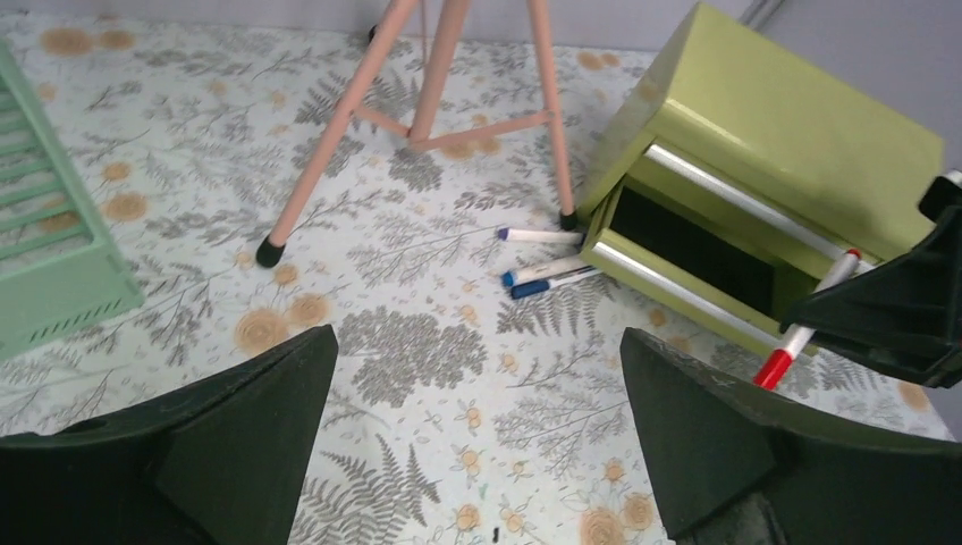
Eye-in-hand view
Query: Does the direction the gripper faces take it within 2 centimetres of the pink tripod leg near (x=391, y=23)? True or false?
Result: false
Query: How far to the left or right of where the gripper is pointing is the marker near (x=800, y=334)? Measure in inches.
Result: right 8.2 inches
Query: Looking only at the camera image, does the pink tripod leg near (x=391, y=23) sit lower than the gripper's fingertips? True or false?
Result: false
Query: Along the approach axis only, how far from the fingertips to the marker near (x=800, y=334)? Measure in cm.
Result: roughly 9.3 centimetres
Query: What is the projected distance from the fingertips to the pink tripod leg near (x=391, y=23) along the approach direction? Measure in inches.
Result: roughly 10.0 inches
